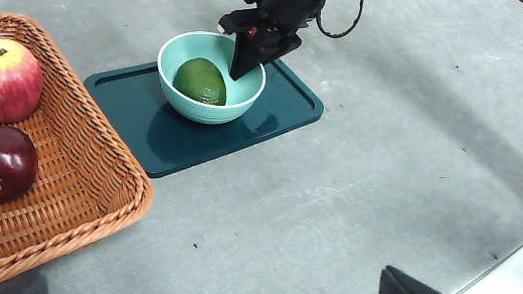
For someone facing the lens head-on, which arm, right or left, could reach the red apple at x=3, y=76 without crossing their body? right
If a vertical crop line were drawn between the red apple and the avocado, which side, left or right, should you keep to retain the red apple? left
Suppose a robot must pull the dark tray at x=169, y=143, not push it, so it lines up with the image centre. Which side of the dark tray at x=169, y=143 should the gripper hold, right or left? right
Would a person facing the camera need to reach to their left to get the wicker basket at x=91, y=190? no
